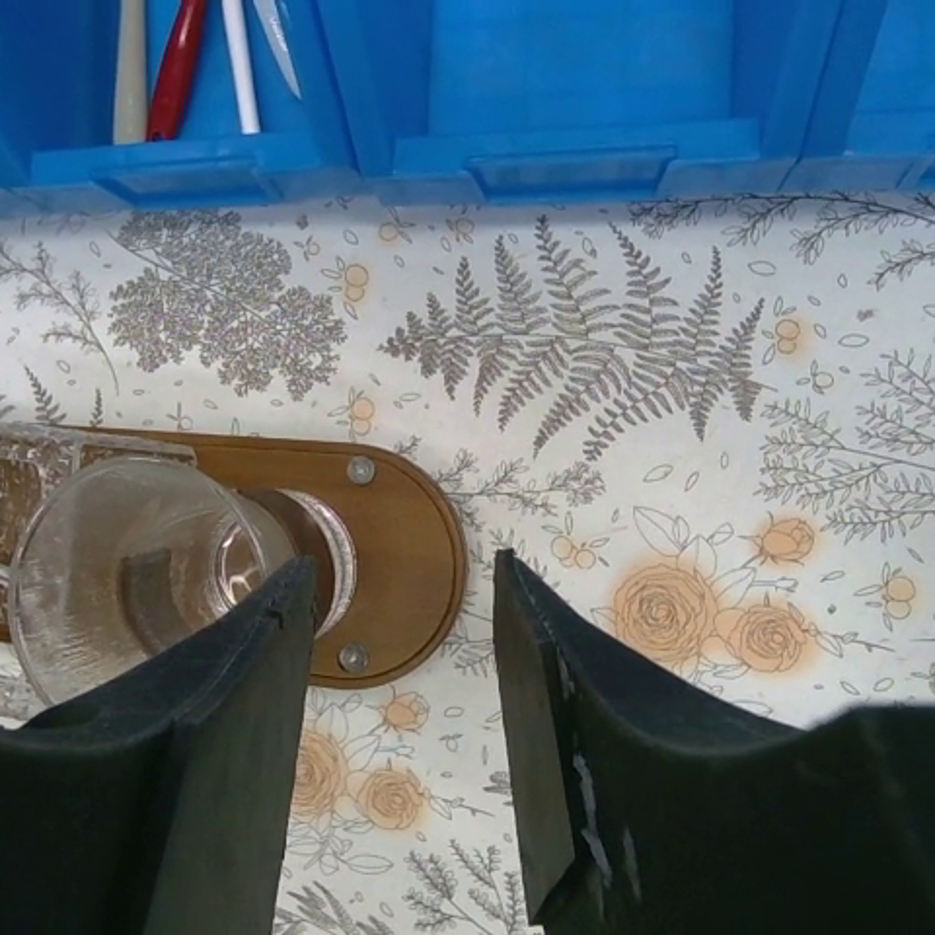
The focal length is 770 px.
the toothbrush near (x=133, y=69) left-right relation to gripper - Left.
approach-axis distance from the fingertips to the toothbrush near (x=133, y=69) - 29 cm.
